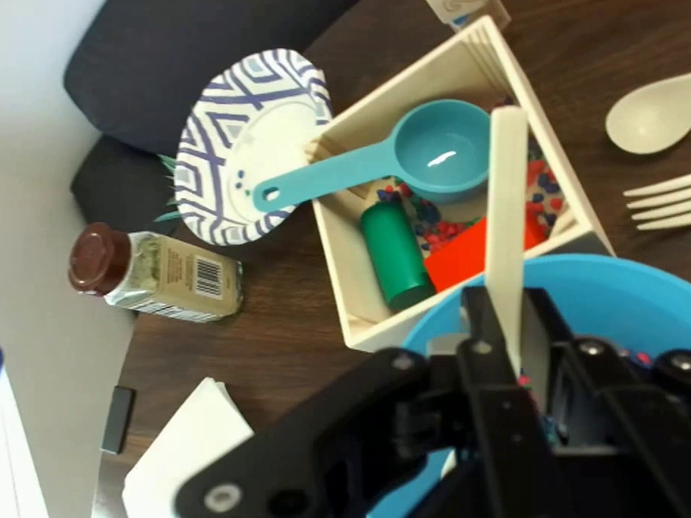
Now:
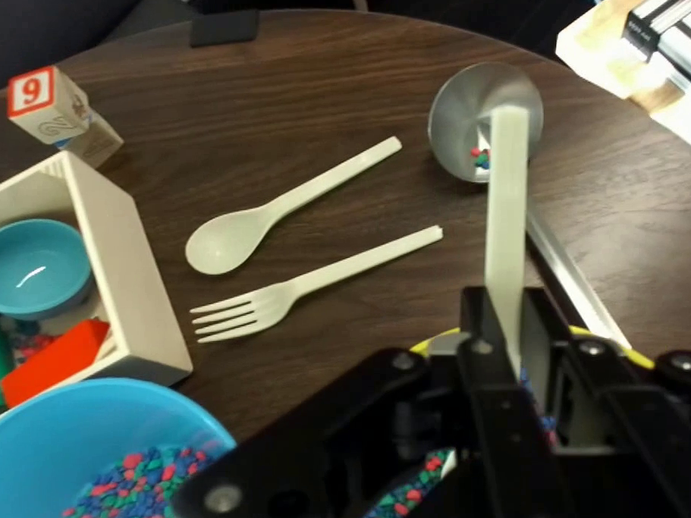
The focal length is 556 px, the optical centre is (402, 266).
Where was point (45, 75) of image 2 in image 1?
out of view
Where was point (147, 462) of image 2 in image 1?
hidden
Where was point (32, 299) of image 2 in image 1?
[448, 181]
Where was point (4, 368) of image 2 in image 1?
[416, 252]
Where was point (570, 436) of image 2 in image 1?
on the gripper
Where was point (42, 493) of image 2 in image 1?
hidden
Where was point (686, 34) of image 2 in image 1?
out of view
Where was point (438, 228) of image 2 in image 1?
out of view
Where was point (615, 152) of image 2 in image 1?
out of view
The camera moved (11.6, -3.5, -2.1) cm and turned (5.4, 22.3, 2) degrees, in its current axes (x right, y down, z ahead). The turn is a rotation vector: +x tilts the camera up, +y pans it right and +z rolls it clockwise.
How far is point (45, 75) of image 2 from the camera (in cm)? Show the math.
In image 1: out of view, so can't triangulate
Estimated depth ≈ 33.5 cm
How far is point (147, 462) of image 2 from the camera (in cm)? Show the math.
In image 1: hidden, so can't triangulate
Estimated depth ≈ 30.2 cm
